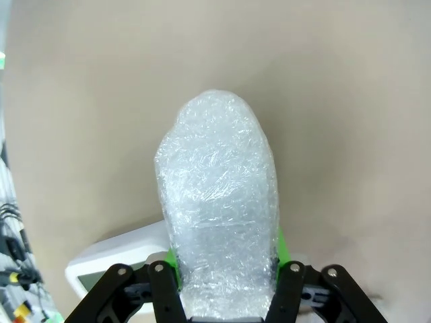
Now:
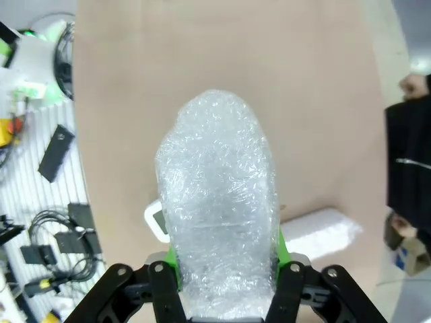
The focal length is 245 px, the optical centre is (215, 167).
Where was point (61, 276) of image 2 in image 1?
[27, 276]
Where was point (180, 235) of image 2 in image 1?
moved
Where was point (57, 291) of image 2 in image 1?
[26, 288]
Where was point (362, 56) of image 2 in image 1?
out of view
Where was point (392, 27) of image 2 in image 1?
out of view
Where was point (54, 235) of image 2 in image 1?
[19, 232]
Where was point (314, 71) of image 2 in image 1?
[404, 53]
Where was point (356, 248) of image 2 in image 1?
out of view
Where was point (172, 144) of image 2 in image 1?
moved
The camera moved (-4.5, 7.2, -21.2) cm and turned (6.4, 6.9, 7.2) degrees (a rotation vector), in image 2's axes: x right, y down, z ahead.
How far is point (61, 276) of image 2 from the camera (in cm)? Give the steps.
In image 1: (27, 276)
Lens distortion: too large to triangulate
Estimated depth: about 59.1 cm
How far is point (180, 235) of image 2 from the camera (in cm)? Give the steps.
In image 1: it moved, so can't triangulate
Estimated depth: about 11.0 cm
